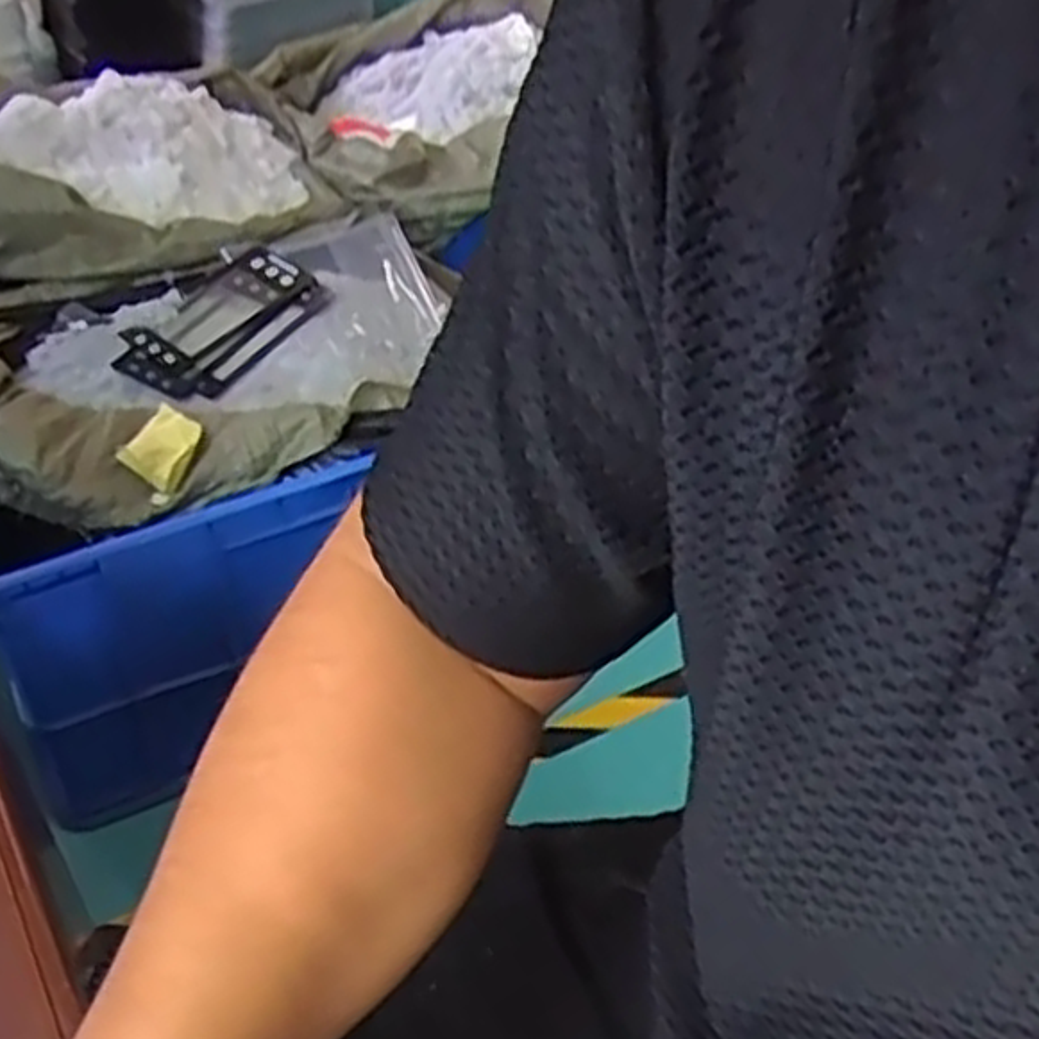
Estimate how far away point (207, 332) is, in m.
1.254
